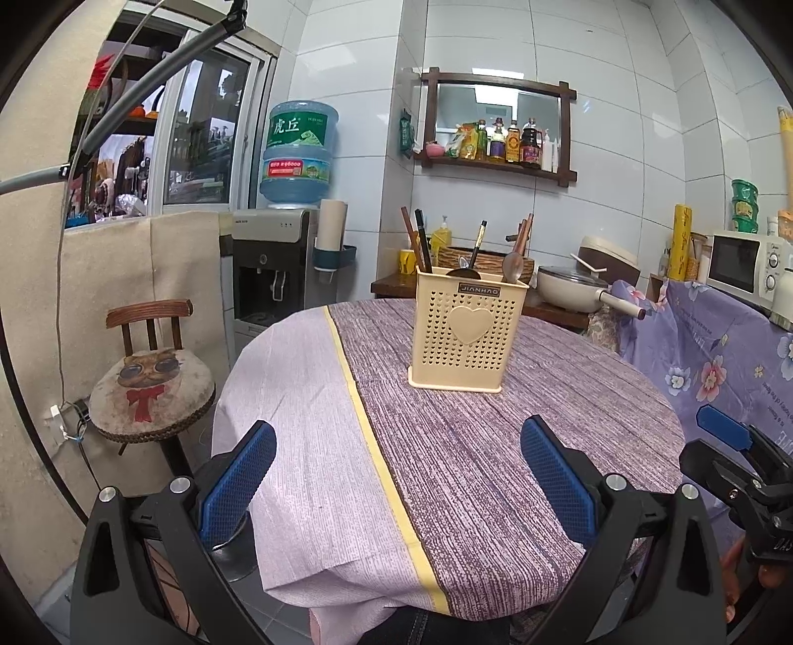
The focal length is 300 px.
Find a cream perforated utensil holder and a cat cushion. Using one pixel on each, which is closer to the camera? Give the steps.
Cream perforated utensil holder: pixel (466, 333), depth ≈ 37.0 cm
Cat cushion: pixel (151, 377), depth ≈ 49.1 cm
Depths: 37.0 < 49.1
Closer: cream perforated utensil holder
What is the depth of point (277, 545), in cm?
17.3
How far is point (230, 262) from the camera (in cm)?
96.8
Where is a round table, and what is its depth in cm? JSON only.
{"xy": [446, 447], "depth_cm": 29.0}
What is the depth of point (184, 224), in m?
0.74
